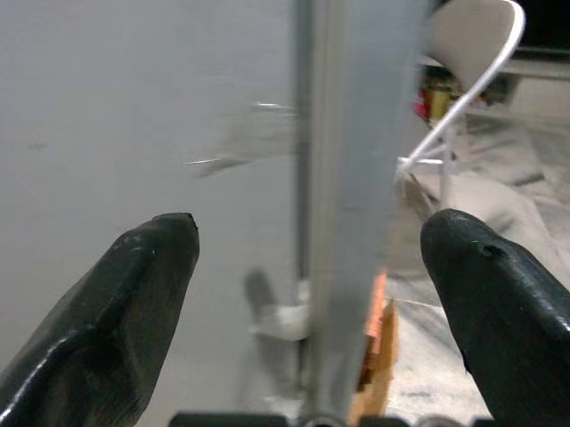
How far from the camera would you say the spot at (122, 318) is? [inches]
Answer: 2.4 in
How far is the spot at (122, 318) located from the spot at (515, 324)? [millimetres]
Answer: 69 mm
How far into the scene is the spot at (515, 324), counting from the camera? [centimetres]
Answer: 6.5 cm
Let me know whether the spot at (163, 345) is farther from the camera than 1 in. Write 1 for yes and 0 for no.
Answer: 1
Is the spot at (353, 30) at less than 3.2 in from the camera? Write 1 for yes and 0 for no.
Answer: 0
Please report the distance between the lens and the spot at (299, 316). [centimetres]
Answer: 21.8 cm
